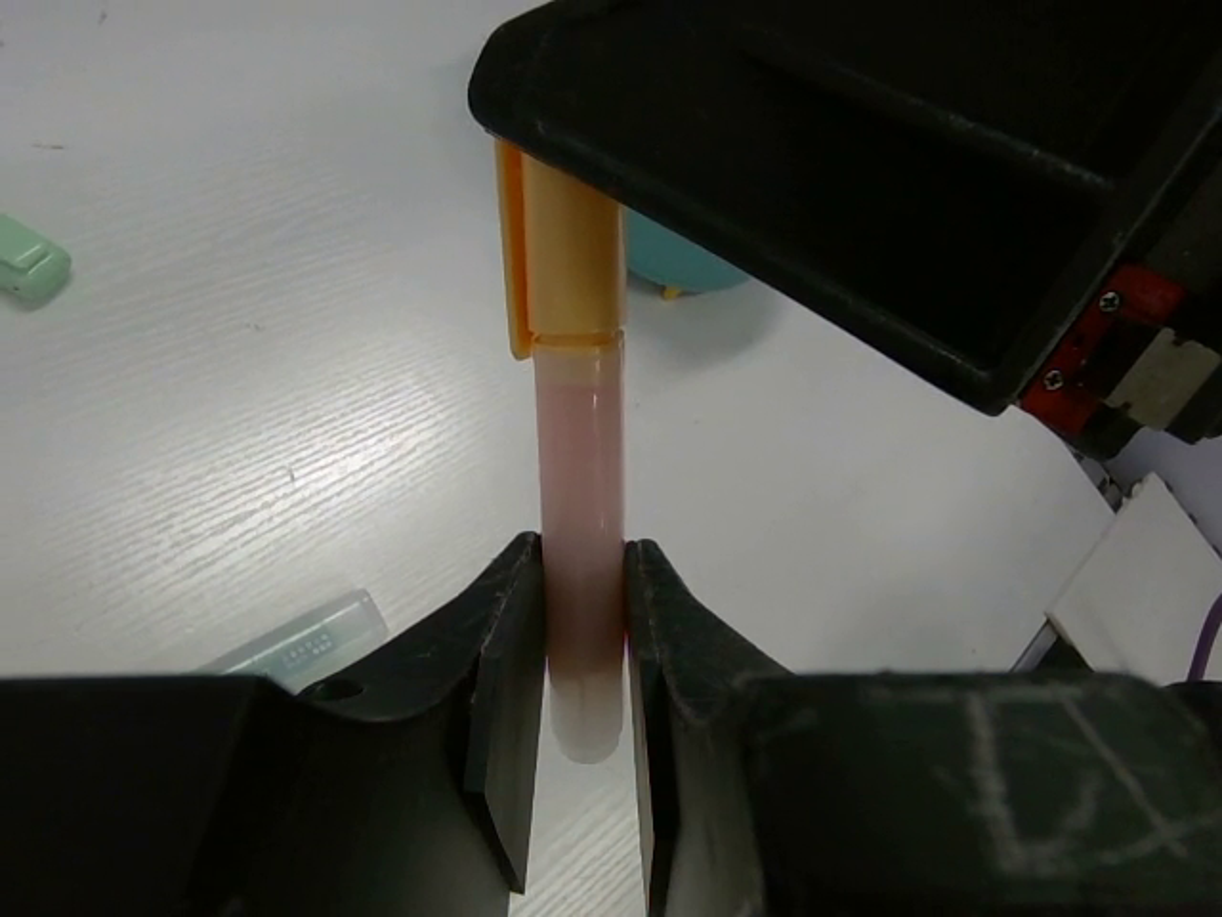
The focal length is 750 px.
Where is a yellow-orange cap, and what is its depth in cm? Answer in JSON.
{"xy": [562, 228], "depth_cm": 10.9}
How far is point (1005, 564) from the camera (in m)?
0.45
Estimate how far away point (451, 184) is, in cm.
37.8
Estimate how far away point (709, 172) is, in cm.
9.4
